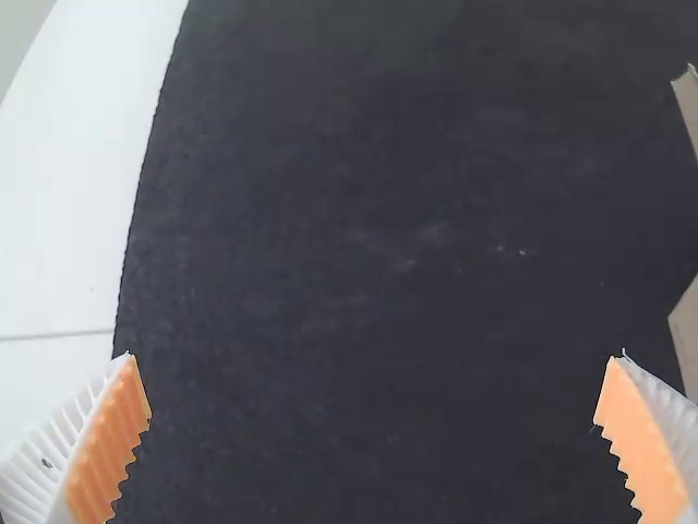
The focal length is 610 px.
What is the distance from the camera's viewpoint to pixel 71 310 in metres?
0.431

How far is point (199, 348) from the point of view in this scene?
0.398 meters

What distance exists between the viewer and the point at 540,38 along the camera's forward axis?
0.555 metres

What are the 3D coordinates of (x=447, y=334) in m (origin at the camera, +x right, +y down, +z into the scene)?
(0.047, 0.041, 0.395)

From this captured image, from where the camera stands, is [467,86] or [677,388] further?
[467,86]

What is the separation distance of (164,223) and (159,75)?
0.689 feet

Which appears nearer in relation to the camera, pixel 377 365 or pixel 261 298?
pixel 377 365

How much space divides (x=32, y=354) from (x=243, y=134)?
26.5 cm

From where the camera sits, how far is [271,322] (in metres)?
0.406

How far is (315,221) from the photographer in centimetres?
44.8

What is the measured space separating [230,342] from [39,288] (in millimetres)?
201

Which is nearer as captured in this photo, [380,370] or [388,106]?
[380,370]

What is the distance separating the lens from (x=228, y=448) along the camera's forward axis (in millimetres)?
361

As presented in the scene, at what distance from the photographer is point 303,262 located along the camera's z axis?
42.9 cm

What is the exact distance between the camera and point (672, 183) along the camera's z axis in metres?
0.452

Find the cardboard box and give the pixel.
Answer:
(687, 104)

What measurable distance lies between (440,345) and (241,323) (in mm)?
136

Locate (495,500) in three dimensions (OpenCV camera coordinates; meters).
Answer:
(0.072, 0.138, 0.336)
